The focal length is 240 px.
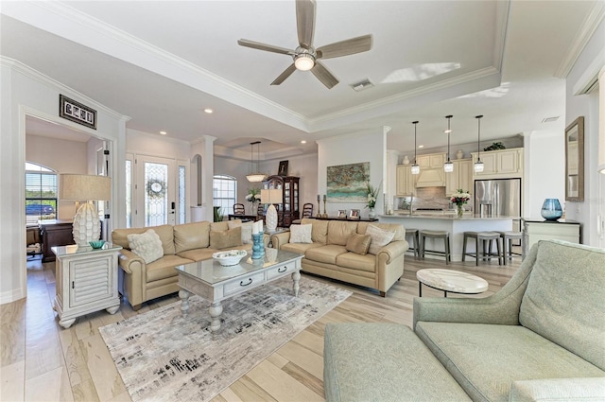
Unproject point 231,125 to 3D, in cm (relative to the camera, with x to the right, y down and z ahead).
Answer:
(-148, -157, 492)

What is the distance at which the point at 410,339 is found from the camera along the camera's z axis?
54.1 inches

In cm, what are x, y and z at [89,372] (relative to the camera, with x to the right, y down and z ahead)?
(-155, 124, 172)

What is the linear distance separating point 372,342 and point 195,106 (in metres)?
4.13

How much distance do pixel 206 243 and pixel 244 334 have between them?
76.0 inches

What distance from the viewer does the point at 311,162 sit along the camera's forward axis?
822cm

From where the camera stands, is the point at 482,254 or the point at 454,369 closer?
the point at 454,369

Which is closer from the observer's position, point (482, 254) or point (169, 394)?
point (169, 394)

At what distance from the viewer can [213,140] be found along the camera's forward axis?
6012 mm

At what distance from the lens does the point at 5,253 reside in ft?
9.24

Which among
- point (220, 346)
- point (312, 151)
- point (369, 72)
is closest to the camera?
point (220, 346)

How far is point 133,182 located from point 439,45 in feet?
20.9

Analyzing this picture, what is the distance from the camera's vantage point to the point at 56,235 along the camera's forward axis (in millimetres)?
4680

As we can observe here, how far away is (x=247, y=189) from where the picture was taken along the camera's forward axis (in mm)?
9086

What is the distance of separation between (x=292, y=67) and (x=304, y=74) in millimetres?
971

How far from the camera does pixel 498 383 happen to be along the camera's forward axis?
100cm

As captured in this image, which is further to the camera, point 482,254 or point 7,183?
point 482,254

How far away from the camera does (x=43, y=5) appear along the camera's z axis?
2166mm

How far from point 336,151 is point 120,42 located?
14.5ft

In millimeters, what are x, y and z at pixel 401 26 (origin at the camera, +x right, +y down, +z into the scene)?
(1039, -1829, 2488)

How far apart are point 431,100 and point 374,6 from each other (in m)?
2.16

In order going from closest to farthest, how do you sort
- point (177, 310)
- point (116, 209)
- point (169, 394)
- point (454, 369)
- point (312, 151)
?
point (454, 369) → point (169, 394) → point (177, 310) → point (116, 209) → point (312, 151)

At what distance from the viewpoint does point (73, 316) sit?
229 centimetres
